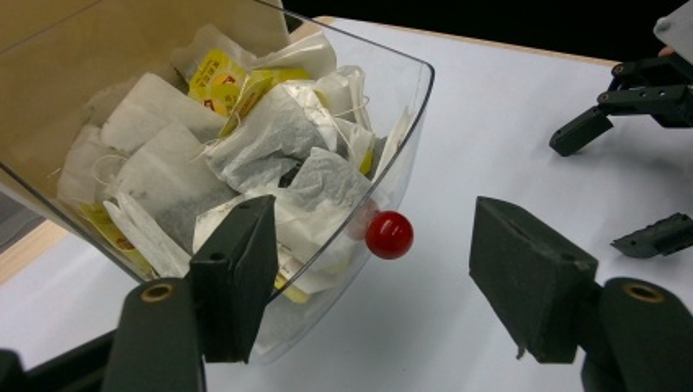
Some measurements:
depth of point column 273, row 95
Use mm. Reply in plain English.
I'd estimate 149 millimetres.
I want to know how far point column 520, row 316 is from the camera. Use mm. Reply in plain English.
78 millimetres or so.
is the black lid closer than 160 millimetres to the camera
I can't find the black lid in this picture.
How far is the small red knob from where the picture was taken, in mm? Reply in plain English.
About 121 millimetres from the camera.
